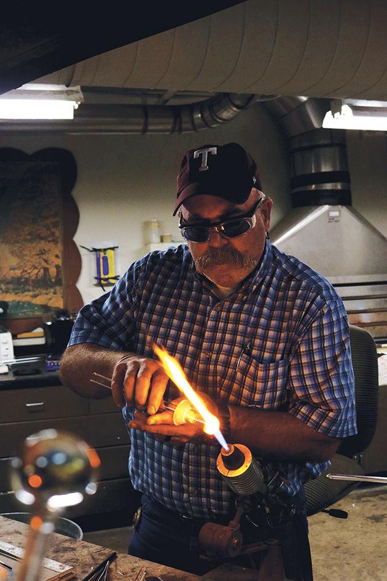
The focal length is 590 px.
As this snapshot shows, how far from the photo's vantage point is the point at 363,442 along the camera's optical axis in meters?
2.57

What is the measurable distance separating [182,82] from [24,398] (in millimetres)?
2221

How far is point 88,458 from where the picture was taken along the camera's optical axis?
1.25 meters

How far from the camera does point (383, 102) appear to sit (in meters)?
3.95

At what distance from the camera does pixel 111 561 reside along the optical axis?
57.2 inches

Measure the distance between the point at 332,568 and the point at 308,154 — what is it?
3.16 metres

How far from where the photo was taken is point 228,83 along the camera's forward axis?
10.5 ft

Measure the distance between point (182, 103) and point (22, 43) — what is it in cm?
402

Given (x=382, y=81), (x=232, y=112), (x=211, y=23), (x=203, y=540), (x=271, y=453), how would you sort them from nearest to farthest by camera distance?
(x=203, y=540), (x=271, y=453), (x=211, y=23), (x=382, y=81), (x=232, y=112)

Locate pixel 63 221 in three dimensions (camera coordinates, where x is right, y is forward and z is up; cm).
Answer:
(-106, 478, 56)

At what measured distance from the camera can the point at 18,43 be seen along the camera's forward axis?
36.0 inches

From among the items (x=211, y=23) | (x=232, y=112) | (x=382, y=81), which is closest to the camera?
(x=211, y=23)

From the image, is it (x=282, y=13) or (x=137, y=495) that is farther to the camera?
(x=137, y=495)

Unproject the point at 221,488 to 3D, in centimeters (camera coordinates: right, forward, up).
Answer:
(8, 170, -57)

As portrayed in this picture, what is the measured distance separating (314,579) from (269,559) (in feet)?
7.74

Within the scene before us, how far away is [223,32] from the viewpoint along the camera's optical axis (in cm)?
290

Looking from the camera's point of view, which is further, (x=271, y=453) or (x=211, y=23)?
(x=211, y=23)

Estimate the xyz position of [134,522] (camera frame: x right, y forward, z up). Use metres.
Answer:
(-0.19, 1.88, -0.74)

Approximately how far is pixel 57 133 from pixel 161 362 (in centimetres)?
336

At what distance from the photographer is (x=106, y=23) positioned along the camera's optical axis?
0.89 m

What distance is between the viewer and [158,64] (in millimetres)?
2939

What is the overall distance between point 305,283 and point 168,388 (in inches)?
20.9

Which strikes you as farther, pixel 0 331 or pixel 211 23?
pixel 0 331
